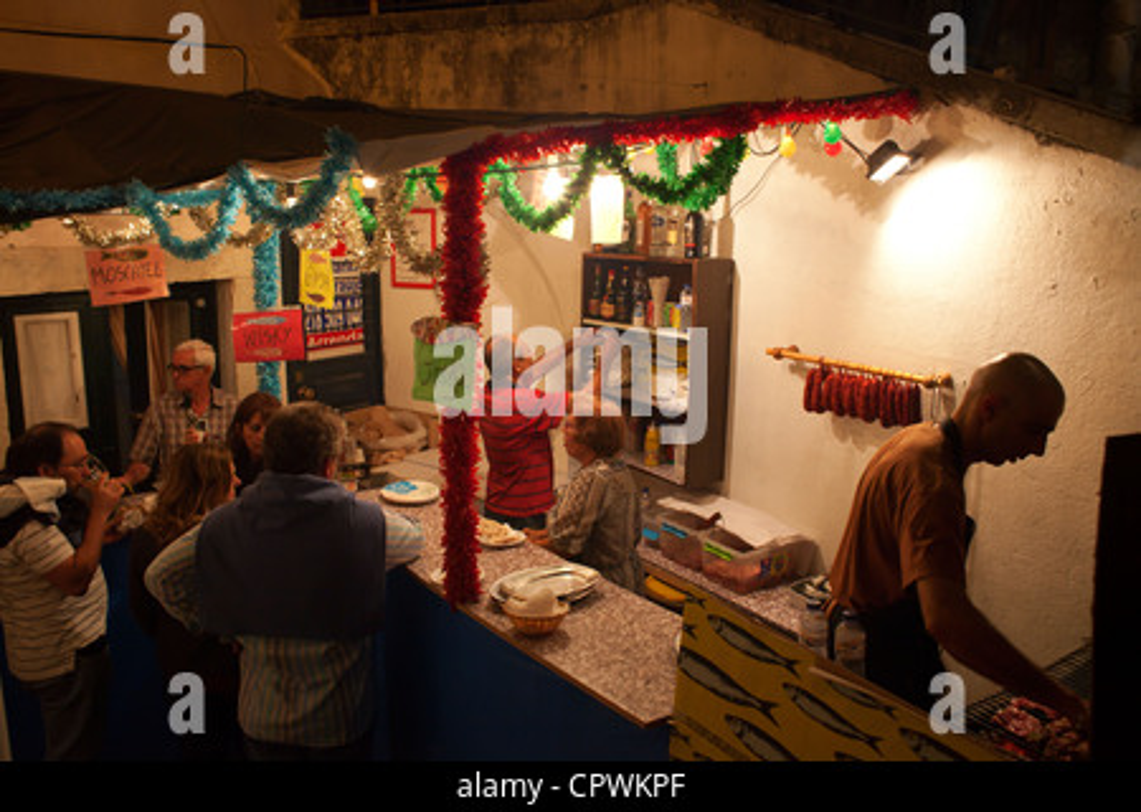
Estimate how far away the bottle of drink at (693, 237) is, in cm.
538.7
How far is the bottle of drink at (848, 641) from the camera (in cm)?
244.3
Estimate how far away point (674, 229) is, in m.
5.566
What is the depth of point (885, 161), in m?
4.094
